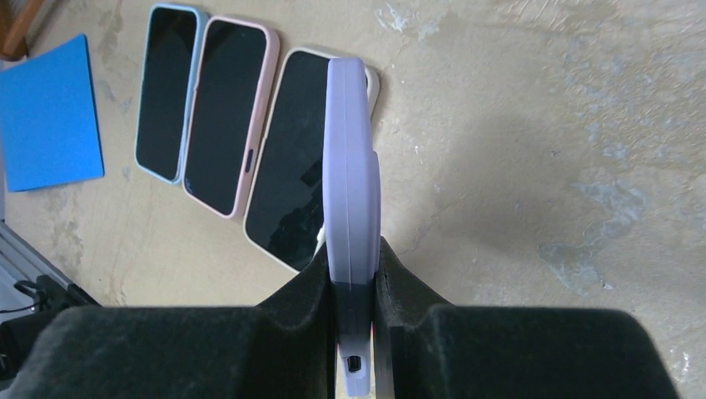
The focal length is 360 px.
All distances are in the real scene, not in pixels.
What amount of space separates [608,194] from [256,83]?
0.757 ft

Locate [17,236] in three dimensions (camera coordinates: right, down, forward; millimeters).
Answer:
(-537, 49, 560)

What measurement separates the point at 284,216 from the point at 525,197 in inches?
6.31

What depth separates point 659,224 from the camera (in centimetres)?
16.5

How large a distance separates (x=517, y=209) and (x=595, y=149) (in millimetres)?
47

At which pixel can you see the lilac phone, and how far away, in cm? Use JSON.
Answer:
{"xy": [350, 166], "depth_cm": 8.2}

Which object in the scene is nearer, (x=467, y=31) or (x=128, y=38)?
(x=467, y=31)

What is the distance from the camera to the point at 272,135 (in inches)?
10.27

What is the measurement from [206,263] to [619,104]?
1.069 ft

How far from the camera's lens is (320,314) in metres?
0.074

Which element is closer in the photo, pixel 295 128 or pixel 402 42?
pixel 402 42

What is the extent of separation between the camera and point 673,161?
16.1 centimetres

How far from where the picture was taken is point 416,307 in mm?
77

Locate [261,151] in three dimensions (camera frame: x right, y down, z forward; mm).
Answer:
(-72, -40, 267)

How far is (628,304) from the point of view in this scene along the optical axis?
174mm

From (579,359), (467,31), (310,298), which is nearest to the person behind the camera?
(579,359)

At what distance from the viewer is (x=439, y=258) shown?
220 mm

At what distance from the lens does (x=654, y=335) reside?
170mm
